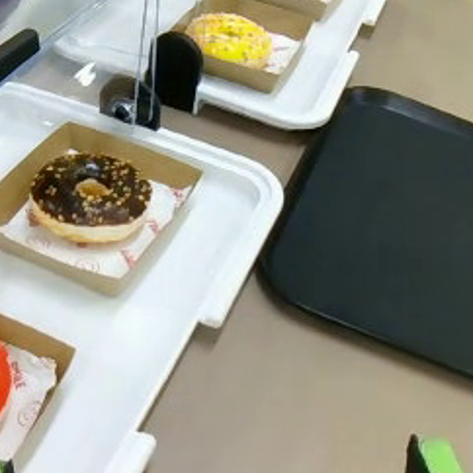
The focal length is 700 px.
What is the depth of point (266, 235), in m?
0.542
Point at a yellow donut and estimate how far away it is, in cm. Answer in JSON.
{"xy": [229, 38], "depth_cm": 73.8}
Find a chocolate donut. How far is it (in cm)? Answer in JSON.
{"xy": [90, 198], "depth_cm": 53.3}
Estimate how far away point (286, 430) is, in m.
0.453
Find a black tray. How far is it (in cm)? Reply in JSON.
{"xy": [421, 231], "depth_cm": 59.9}
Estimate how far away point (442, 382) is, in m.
0.491
